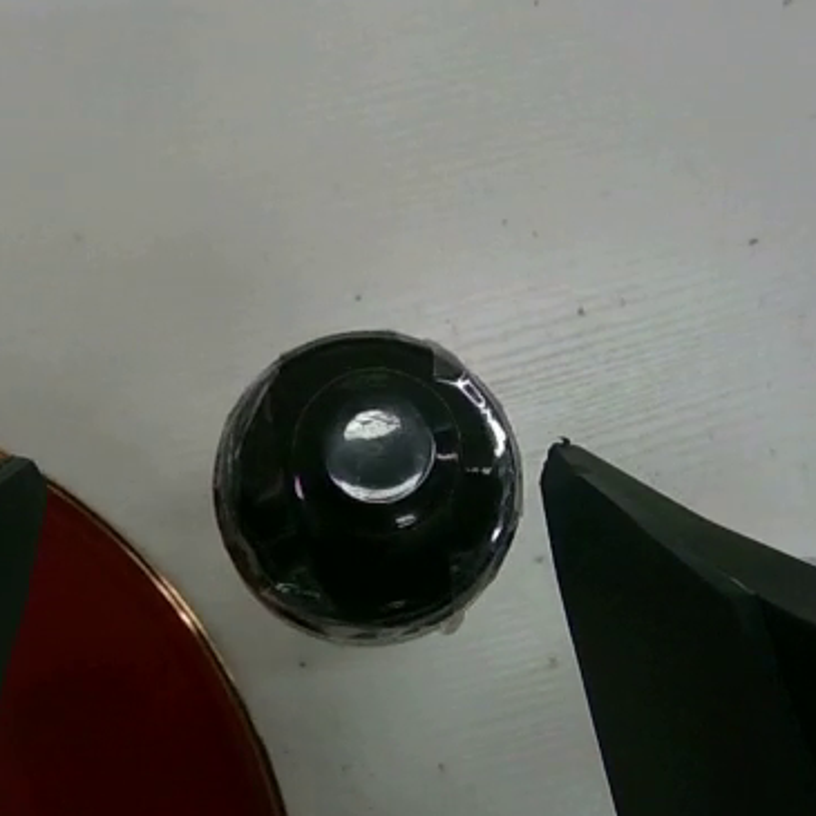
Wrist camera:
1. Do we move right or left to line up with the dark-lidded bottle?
Right
